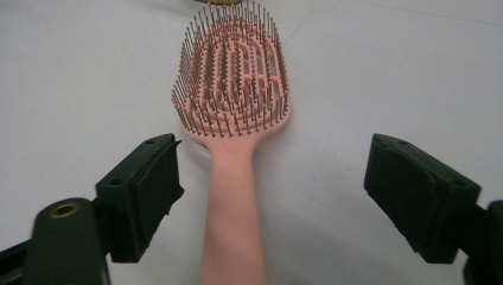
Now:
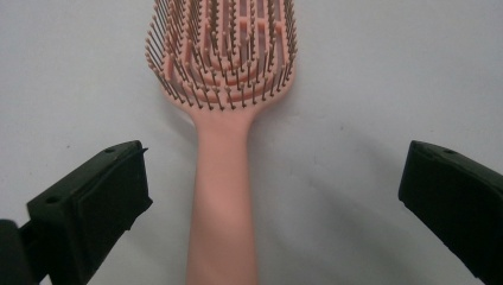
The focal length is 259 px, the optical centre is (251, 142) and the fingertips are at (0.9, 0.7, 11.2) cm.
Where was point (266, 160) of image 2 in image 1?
[271, 182]
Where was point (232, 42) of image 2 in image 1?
[238, 91]
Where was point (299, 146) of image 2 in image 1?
[299, 168]
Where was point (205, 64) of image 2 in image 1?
[218, 107]
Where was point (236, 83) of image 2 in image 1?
[242, 118]
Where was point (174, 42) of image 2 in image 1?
[194, 91]
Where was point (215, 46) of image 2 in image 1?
[225, 95]
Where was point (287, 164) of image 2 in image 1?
[289, 183]
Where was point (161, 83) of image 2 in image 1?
[182, 121]
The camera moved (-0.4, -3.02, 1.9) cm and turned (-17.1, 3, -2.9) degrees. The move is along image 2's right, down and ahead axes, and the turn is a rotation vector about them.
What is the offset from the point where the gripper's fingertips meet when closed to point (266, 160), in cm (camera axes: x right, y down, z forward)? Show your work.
Same point in image 1: (271, 182)
Lens distortion: small
With the camera's turn undone = (271, 182) rotated by (17.1, -3, 2.9) degrees = (257, 105)
Disparity in y = 105 − 160 = -55 px
Pixels from centre = 105 − 142 = -37 px
Depth = (focal length × move down − pixels from centre × move ahead) ÷ disparity = (259 × (-3.02) − (-37) × 1.9) ÷ (-55) = (-782.18 − (-70.3)) ÷ (-55) = -711.88 ÷ (-55) = 12.9 cm
Right of the camera = (x − centre x) × depth ÷ focal length = (266 − 251) × 12.9 ÷ 259 = 0.7 cm
Down from the camera = (y − centre y) × depth ÷ focal length = (160 − 142) × 12.9 ÷ 259 = 0.9 cm
Offset = (right, down, depth) − fingertips = (0.7, 0.9, 12.9) − (0.9, 0.7, 11.2) = (-0.2, 0.2, 1.7) cm
Would the fingertips close on that exact spot? maybe
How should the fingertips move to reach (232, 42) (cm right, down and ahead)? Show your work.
Same point in image 1: (238, 91)
Lens distortion: small
With the camera's turn undone = (238, 91) rotated by (17.1, -3, 2.9) degrees = (227, 1)
Disparity in y = 1 − 42 = -41 px
Pixels from centre = 1 − 142 = -141 px
Depth = (focal length × move down − pixels from centre × move ahead) ÷ disparity = (259 × (-3.02) − (-141) × 1.9) ÷ (-41) = (-782.18 − (-267.9)) ÷ (-41) = -514.28 ÷ (-41) = 12.5 cm
Right of the camera = (x − centre x) × depth ÷ focal length = (232 − 251) × 12.5 ÷ 259 = -0.9 cm
Down from the camera = (y − centre y) × depth ÷ focal length = (42 − 142) × 12.5 ÷ 259 = -4.8 cm
Offset = (right, down, depth) − fingertips = (-0.9, -4.8, 12.5) − (0.9, 0.7, 11.2) = (-1.8, -5.5, 1.3) cm
Would the fingertips close on that exact spot? no
